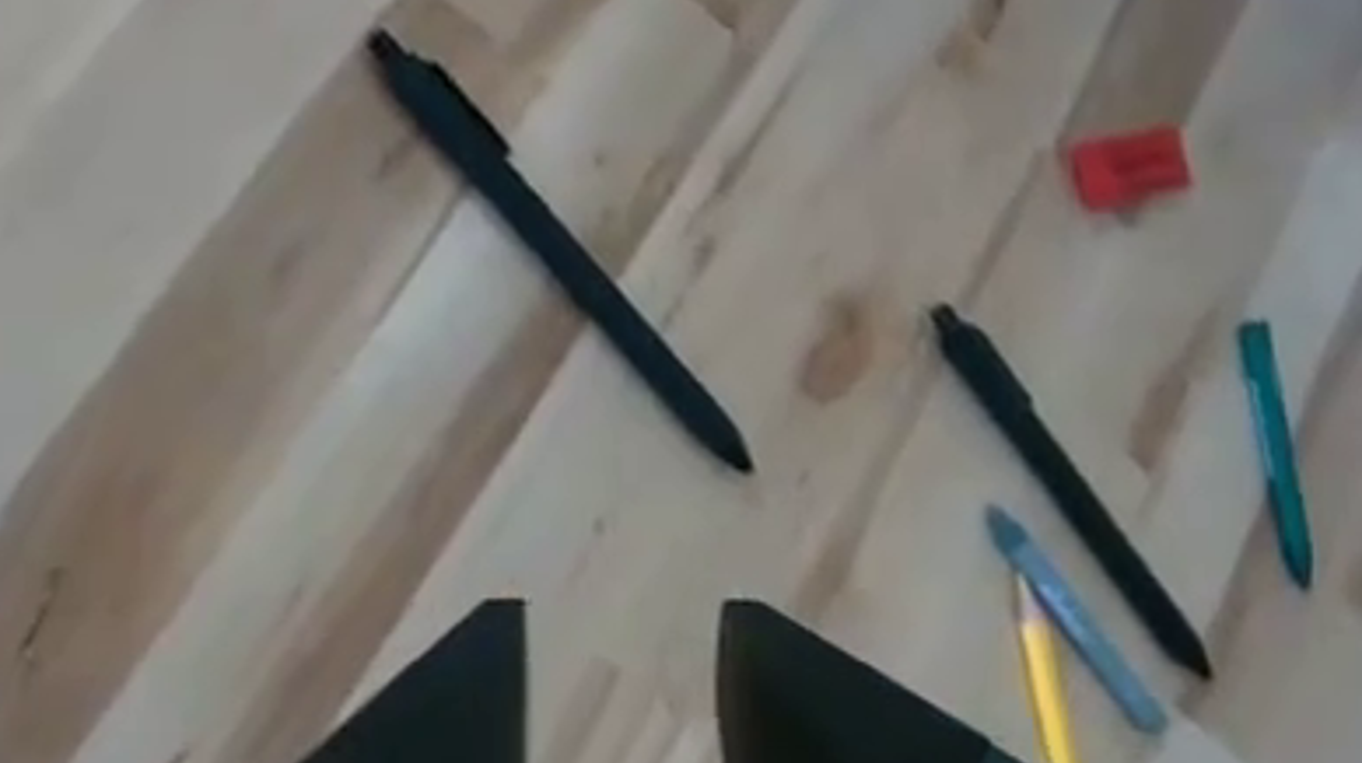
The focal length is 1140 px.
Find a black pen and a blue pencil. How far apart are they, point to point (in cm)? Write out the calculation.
Black pen: at (453, 124), depth ≈ 28.3 cm
Blue pencil: at (1101, 656), depth ≈ 33.8 cm
Offset in the image plane ≈ 23.8 cm
Depth offset = 33.8 − 28.3 = 5.5 cm
Distance = √(offset in the image plane² + depth offset²) = √(23.8² + 5.5²) = 24.4 cm
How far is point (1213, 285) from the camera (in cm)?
37.0
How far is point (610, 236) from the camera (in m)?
0.300
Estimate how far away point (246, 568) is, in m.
0.262
